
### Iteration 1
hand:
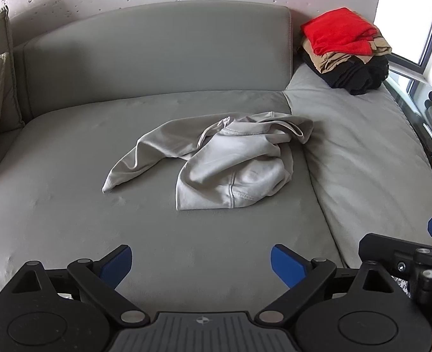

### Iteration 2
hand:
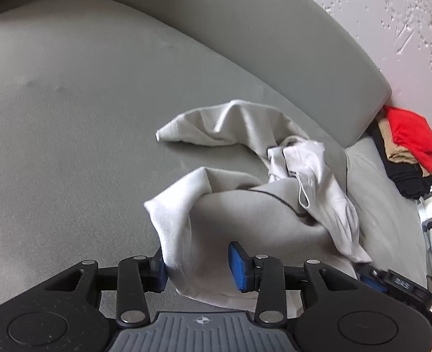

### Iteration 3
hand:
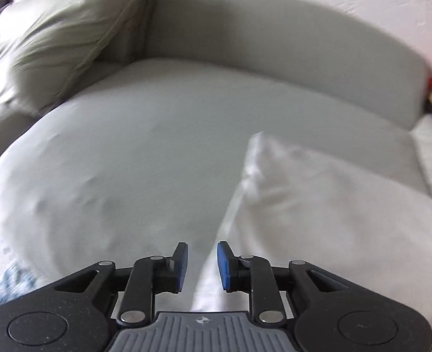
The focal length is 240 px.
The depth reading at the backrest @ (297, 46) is 530 mm.
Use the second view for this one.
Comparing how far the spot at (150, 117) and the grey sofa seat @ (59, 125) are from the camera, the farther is the spot at (150, 117).
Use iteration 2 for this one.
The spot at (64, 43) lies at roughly 235 mm from the camera.
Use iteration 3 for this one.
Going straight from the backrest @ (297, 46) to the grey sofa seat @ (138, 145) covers 492 mm.
